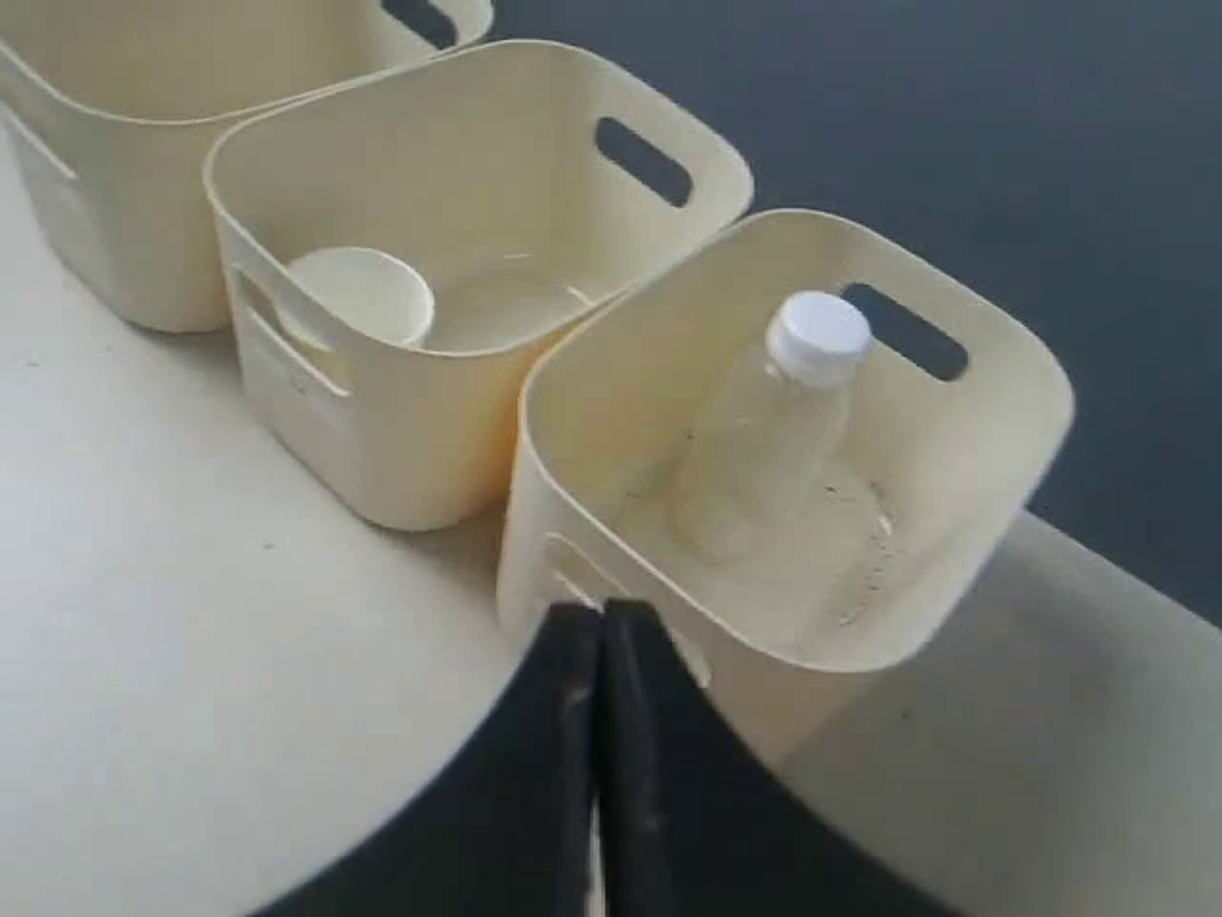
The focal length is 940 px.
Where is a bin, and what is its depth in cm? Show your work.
Location: (464, 167)
Edges: (270, 427), (586, 52)
Apparent span = sqrt((586 - 270)**2 + (427 - 52)**2) = 490 px
True span ~ 28.4 cm
Distance from the camera = focal length * true span / apparent span = 940 * 28.4 / 490 = 54.5 cm
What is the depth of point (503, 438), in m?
0.424
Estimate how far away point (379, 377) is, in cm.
38.4
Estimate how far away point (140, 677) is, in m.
0.401
